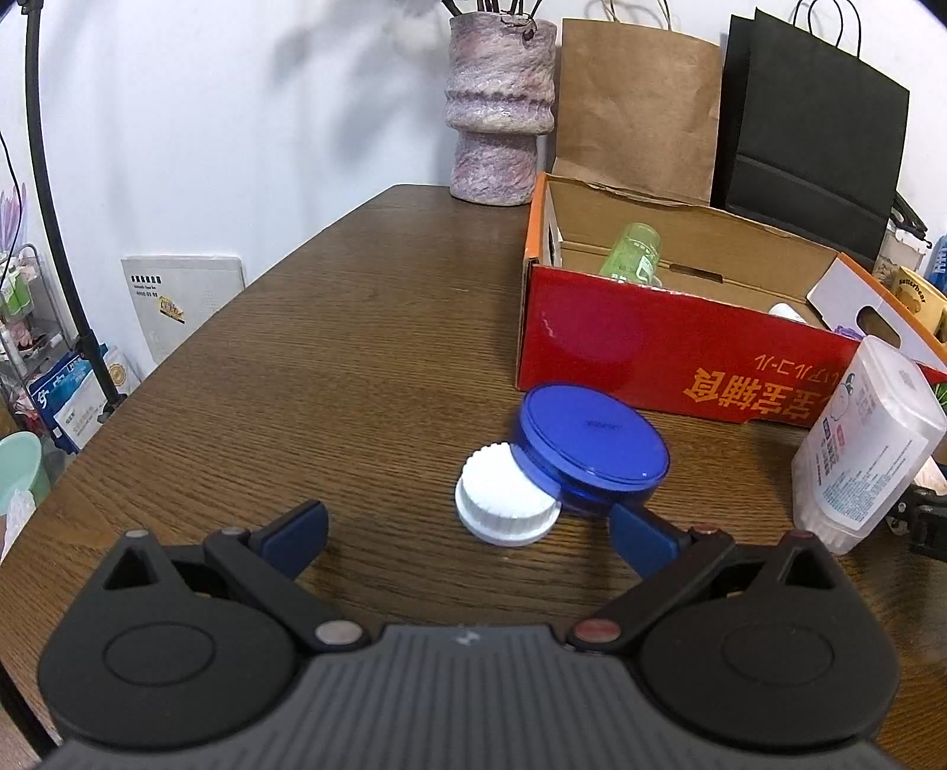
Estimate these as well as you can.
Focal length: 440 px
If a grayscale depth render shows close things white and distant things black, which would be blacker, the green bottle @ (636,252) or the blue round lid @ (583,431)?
the green bottle
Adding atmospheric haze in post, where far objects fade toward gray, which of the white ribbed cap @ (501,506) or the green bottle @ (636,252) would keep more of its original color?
the white ribbed cap
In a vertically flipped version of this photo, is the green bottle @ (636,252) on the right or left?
right
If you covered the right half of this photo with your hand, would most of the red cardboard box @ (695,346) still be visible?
no
